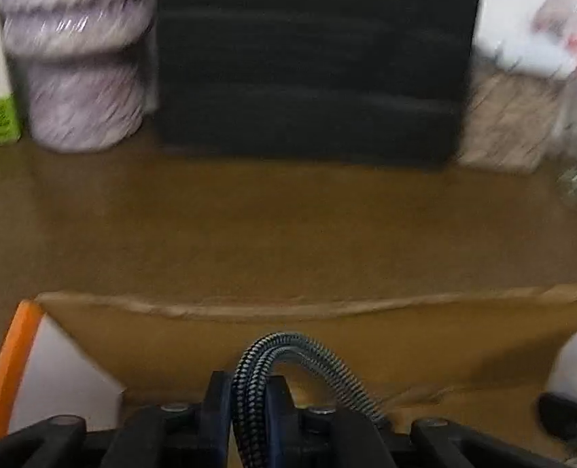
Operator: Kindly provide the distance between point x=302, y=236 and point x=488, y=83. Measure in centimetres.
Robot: 21.8 cm
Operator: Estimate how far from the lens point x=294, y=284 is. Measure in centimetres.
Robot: 31.8 cm
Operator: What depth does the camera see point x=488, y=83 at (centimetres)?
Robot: 40.6 cm
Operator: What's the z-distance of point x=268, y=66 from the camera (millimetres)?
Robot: 392 mm
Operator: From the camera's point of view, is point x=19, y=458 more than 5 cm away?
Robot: Yes
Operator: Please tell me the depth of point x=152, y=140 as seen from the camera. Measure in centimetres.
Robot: 45.1 cm
